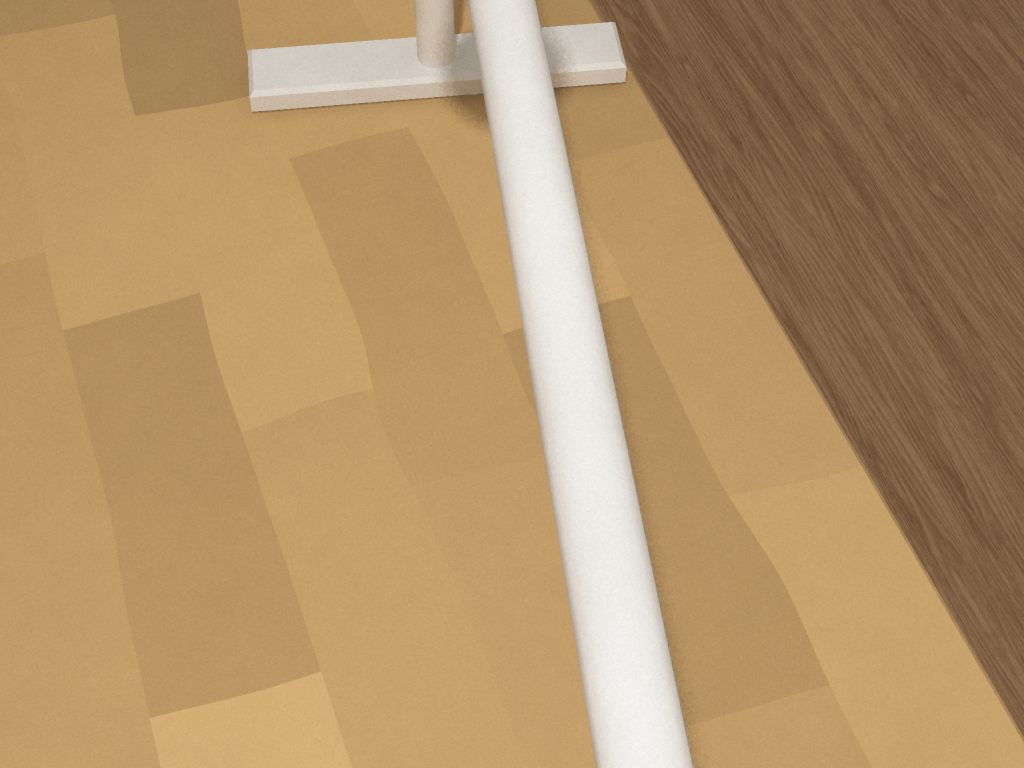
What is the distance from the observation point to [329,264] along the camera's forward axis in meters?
0.67

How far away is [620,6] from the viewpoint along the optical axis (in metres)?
1.79

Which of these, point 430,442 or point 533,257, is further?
point 430,442

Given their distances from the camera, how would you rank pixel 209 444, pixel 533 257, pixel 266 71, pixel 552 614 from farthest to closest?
pixel 266 71 → pixel 209 444 → pixel 552 614 → pixel 533 257

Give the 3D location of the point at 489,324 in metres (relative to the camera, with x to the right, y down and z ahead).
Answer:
(-0.009, -0.023, 0.646)

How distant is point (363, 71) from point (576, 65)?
9.0 centimetres

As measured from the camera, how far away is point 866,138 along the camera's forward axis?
1.67 m

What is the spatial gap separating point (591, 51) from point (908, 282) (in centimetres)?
88.8

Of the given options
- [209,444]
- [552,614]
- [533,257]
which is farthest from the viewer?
[209,444]

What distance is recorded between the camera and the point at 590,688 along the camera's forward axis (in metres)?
0.29

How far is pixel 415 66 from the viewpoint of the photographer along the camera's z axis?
72.0 cm

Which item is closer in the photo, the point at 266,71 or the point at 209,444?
the point at 209,444

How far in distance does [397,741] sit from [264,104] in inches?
11.77

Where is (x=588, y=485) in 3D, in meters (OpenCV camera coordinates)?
(0.014, 0.019, 0.310)

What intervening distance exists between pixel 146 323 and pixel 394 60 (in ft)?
0.54

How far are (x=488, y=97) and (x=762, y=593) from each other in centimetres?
24.9

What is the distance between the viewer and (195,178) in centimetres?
69.5

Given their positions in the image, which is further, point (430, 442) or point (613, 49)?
point (613, 49)

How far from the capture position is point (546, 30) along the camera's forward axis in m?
0.73

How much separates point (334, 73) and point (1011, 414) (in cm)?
90.7

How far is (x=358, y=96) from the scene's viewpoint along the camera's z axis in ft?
2.35

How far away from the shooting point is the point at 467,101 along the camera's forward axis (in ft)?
2.38

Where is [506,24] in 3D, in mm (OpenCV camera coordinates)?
(-1, -83, 391)
